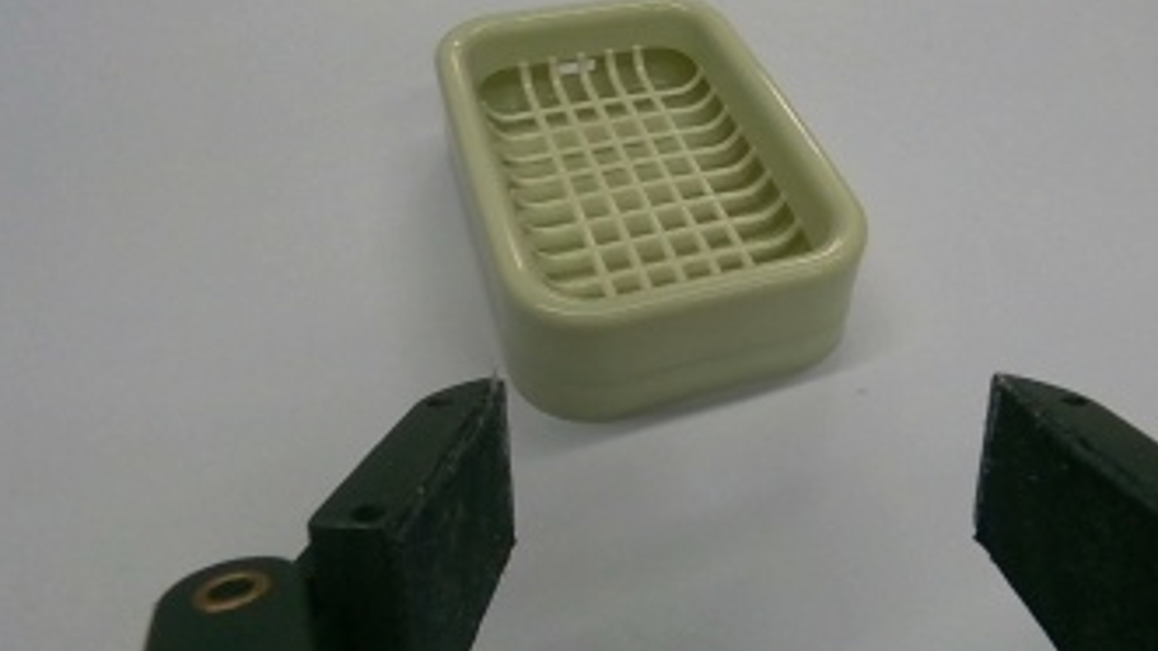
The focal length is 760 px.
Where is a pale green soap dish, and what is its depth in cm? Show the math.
Location: (669, 218)
Edge pixels: (482, 235), (817, 149)
Apparent size = √((817 - 482)² + (235 - 149)²) = 346 px
True size ≈ 8.4 cm
Distance from the camera = focal length × true size / apparent size = 760 × 8.4 / 346 = 18.5 cm
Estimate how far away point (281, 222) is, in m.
0.209
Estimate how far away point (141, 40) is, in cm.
26.0
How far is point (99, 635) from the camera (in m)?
0.142
